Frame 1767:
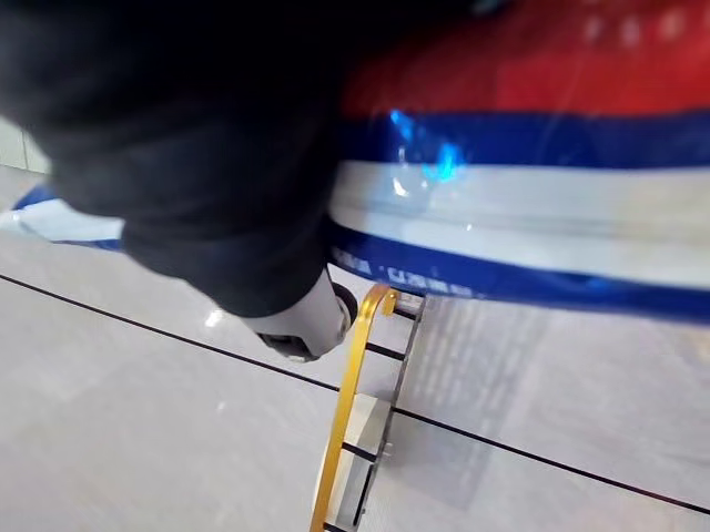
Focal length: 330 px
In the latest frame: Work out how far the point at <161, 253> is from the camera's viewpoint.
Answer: roughly 6.1 cm
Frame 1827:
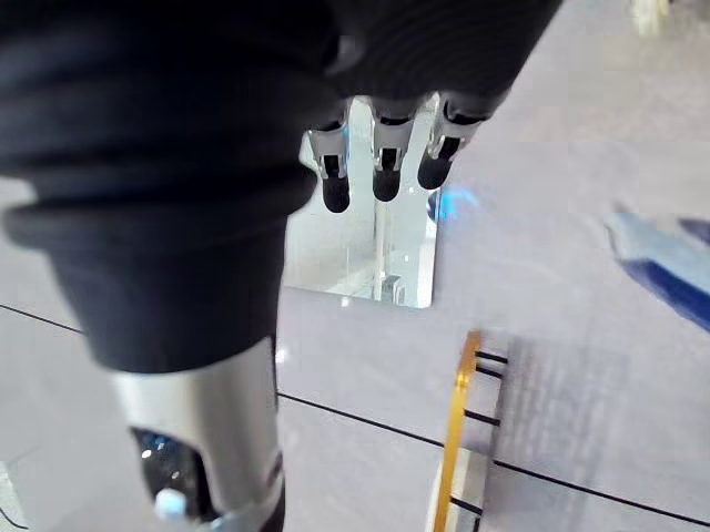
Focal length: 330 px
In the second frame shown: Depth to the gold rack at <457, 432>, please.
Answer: roughly 31.0 cm
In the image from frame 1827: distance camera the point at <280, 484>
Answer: roughly 9.4 cm
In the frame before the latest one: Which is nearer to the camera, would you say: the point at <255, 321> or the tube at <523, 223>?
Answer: the tube at <523, 223>
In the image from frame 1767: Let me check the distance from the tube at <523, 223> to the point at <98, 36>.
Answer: roughly 6.1 cm
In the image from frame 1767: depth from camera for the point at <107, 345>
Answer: roughly 49.4 cm
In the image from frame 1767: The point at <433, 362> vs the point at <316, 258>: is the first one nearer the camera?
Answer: no
